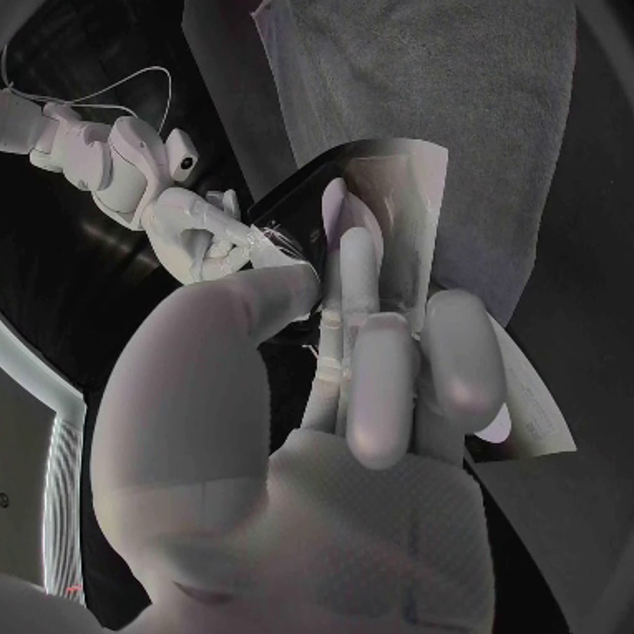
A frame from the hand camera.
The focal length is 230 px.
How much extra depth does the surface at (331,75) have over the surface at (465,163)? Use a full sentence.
In this image, the surface at (331,75) is behind the surface at (465,163) by roughly 3.7cm.
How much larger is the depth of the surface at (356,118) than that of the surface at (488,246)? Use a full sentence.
In this image, the surface at (356,118) is behind the surface at (488,246) by roughly 3.7cm.
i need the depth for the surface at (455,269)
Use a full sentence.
In camera coordinates, the surface at (455,269) has a depth of 16.6cm.
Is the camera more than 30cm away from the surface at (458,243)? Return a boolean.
False
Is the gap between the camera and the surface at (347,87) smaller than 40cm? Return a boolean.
True
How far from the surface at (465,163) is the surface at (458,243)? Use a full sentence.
The actual distance between the surface at (458,243) and the surface at (465,163) is close to 5.0cm.
